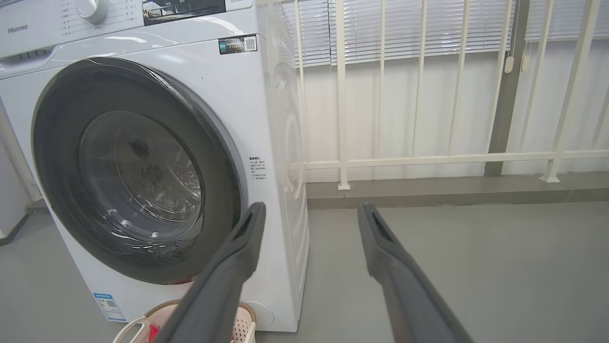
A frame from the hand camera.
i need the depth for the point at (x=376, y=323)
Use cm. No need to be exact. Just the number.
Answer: 62
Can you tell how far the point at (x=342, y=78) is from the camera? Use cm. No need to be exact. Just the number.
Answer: 112
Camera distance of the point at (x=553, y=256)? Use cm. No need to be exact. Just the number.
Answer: 78
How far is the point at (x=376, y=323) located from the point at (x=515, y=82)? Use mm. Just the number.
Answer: 1304
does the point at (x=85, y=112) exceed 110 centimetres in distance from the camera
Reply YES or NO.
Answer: NO.
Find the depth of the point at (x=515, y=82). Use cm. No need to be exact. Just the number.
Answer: 110
